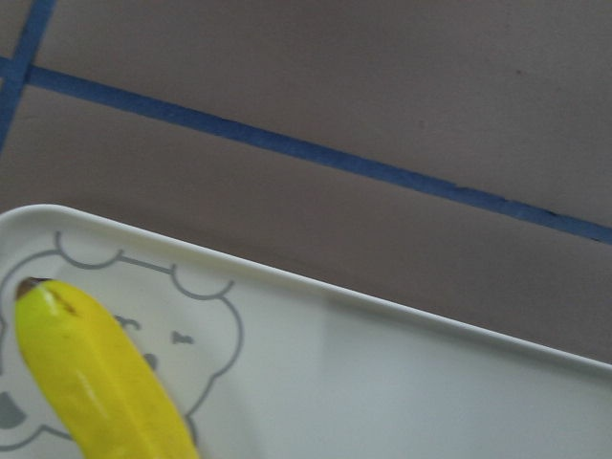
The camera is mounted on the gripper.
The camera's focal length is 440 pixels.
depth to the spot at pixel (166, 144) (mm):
221
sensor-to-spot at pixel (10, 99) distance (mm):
210
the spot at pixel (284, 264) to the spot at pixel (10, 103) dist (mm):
151
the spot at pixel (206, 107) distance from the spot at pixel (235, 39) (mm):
40
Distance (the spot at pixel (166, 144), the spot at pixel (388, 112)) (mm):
118
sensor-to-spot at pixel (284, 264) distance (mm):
224
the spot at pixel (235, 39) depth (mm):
232
